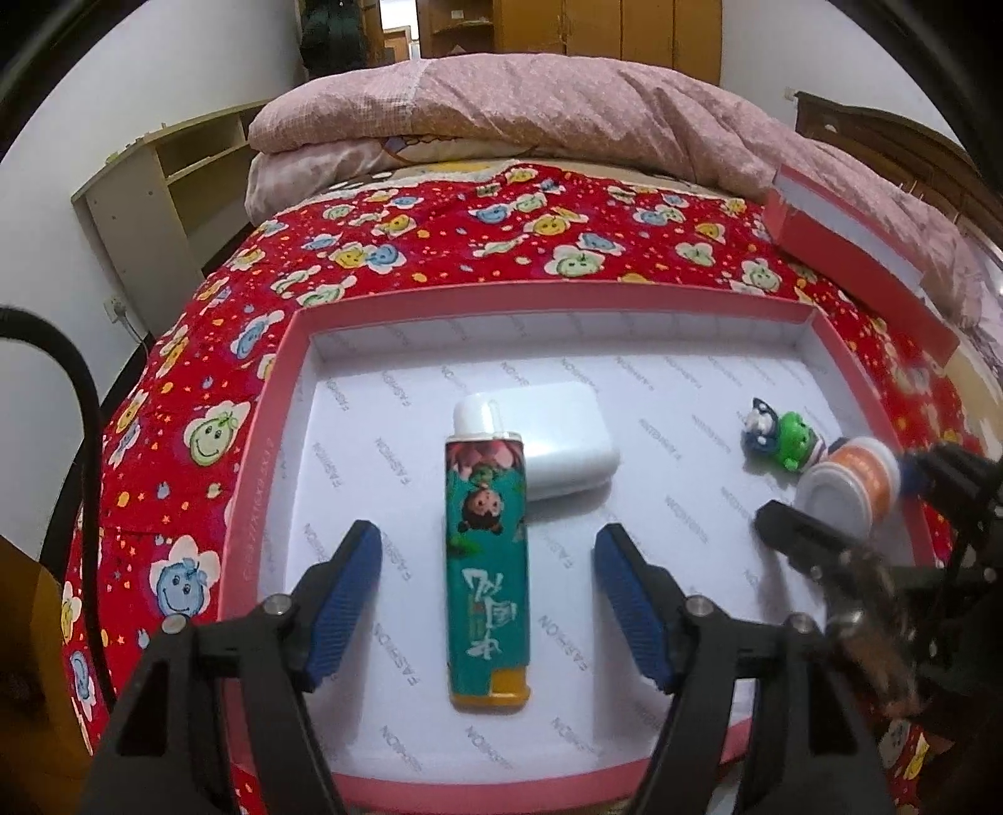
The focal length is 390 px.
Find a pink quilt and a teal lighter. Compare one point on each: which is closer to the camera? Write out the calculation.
Pink quilt: at (645, 117), depth ≈ 42.8 cm
Teal lighter: at (486, 468), depth ≈ 10.6 cm
Comparison: 10.6 < 42.8
Answer: teal lighter
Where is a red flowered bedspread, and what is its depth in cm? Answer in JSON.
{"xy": [541, 222], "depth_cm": 26.4}
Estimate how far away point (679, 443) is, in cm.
14.2
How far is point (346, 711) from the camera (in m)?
0.09
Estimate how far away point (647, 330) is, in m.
0.17
